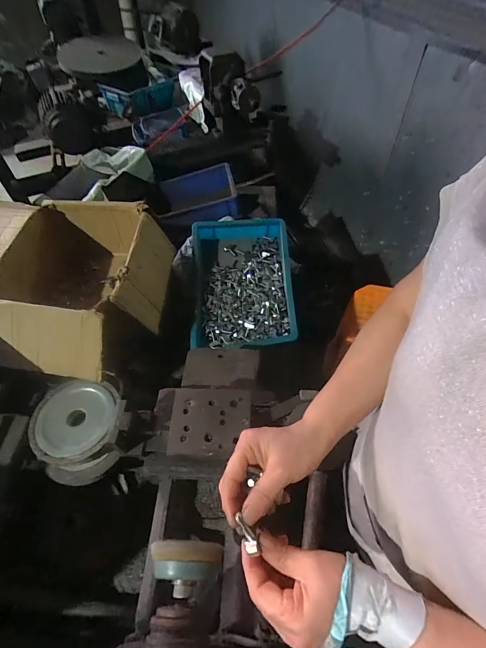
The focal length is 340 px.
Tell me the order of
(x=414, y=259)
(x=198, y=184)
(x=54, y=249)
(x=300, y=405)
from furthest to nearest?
(x=414, y=259), (x=198, y=184), (x=54, y=249), (x=300, y=405)

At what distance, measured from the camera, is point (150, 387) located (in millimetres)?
819

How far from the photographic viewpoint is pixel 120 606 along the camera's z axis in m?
0.546

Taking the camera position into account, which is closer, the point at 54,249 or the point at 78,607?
the point at 78,607

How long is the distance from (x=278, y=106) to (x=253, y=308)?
0.976 m

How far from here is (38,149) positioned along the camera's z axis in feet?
4.670

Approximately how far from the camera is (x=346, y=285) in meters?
1.535

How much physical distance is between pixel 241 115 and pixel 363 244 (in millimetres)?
765

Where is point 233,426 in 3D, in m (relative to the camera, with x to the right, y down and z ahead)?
(-0.014, 0.140, 0.461)

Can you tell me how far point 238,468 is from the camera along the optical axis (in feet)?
1.034

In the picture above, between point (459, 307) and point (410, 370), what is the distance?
0.161 feet

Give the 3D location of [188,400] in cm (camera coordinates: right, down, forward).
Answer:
(-7.8, 11.0, 48.4)

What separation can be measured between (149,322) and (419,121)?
3.388ft

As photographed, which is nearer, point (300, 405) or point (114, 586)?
point (300, 405)

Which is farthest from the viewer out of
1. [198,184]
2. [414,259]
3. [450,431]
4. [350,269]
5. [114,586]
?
[350,269]

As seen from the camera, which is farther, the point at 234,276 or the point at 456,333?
the point at 234,276

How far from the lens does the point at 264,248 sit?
944 millimetres

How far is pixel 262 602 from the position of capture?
0.266m

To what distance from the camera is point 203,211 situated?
1.028m

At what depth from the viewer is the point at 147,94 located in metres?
1.623

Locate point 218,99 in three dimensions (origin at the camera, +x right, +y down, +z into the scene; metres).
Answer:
(-0.093, -0.861, 1.289)

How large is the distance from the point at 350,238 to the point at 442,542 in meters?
1.519

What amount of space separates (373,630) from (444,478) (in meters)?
0.156
